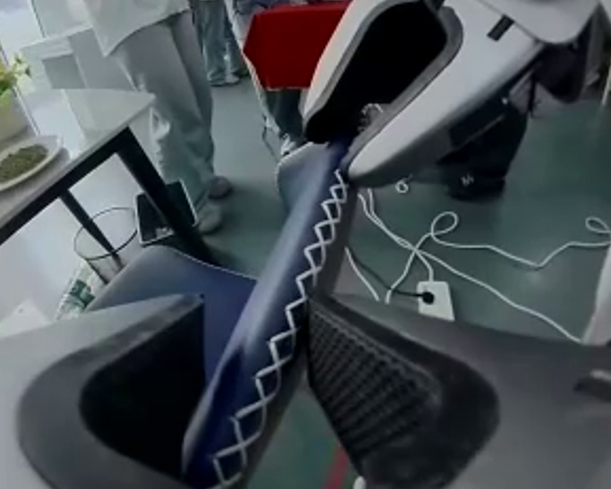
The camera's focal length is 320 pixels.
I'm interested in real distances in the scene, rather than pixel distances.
Q: How far are the spot at pixel (91, 30) and the spot at pixel (453, 310) from each other?
A: 323.3 centimeters
Q: How far apart, point to point, are the spot at pixel (39, 183) and the spot at pixel (468, 159)?
A: 138.9 centimeters
Q: closest to cam between the spot at pixel (91, 30) and the spot at pixel (307, 28)?
A: the spot at pixel (307, 28)
Q: Report the depth difference of the spot at pixel (468, 159) with respect to the spot at pixel (453, 310).
A: 21.3 centimeters
Q: depth check: the spot at pixel (22, 286) beyond the spot at pixel (39, 183)? Answer yes or no.
A: yes
